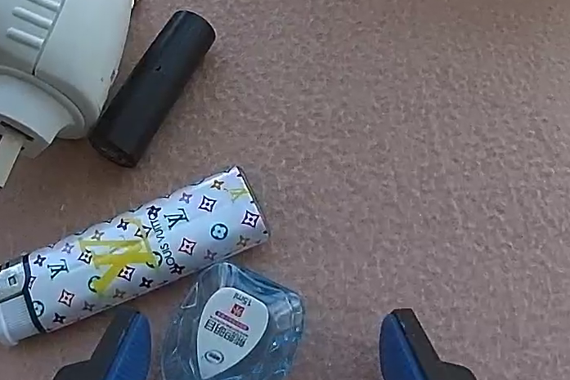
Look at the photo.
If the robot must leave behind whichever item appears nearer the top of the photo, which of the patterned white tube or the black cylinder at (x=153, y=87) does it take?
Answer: the patterned white tube
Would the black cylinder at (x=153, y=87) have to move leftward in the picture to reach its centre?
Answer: no
